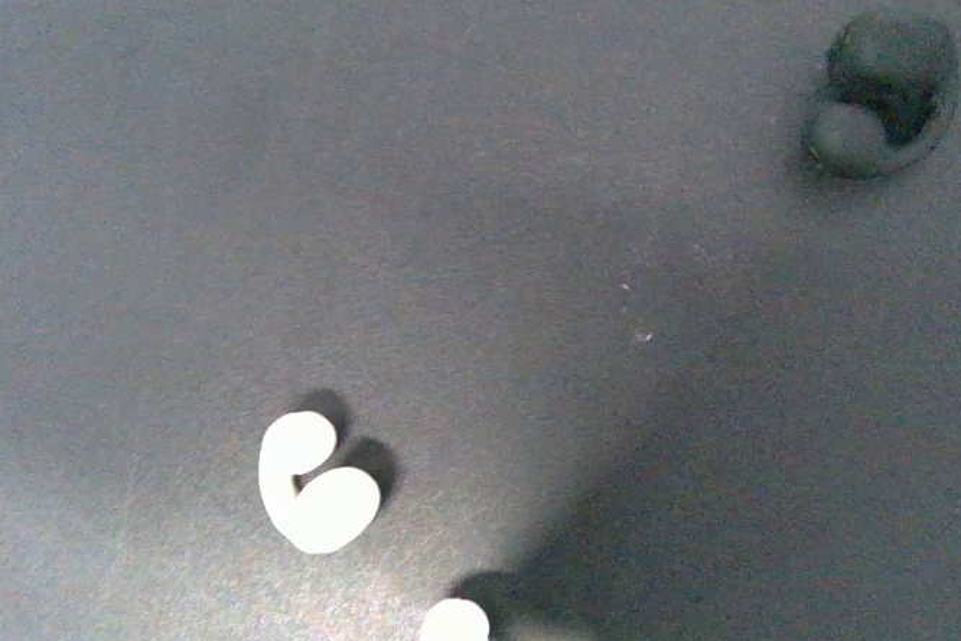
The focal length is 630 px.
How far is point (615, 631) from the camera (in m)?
0.118
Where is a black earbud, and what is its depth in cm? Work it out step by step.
Pixel: (888, 94)
Edge pixels: (827, 80), (951, 116)
Span in the image = sqrt((951 - 827)**2 + (116 - 80)**2) = 129 px
Real span ~ 2.0 cm
Distance from the camera = focal length * real span / span in the image = 630 * 2.0 / 129 = 9.8 cm
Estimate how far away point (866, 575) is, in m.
0.108
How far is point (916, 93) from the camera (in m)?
0.100
